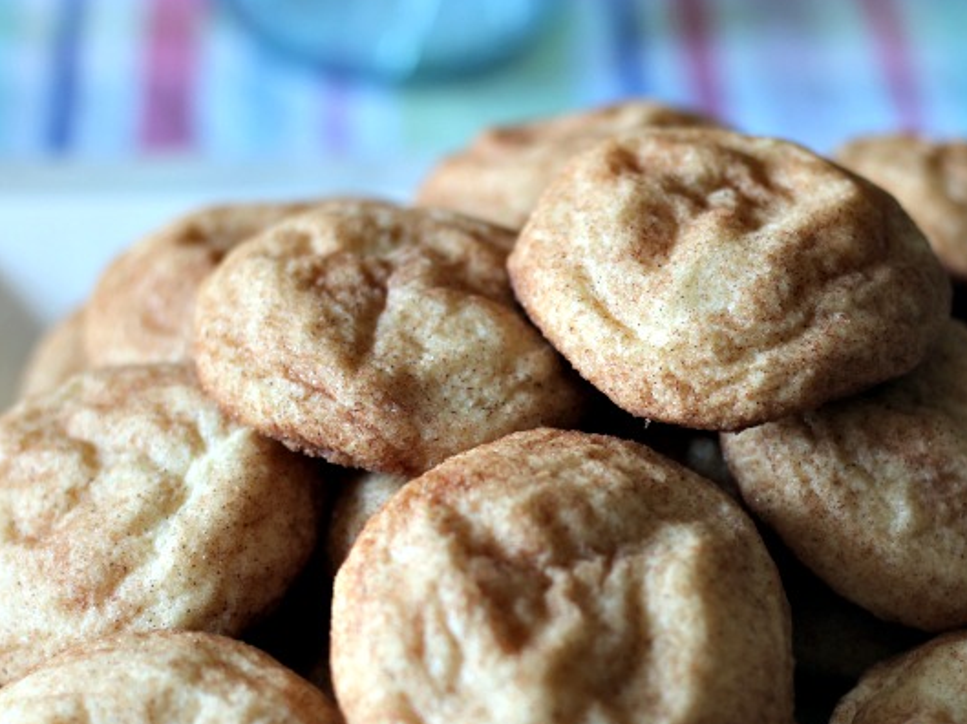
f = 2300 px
What's the depth to the round cookie at 724,278 (cm)? -> 35.2
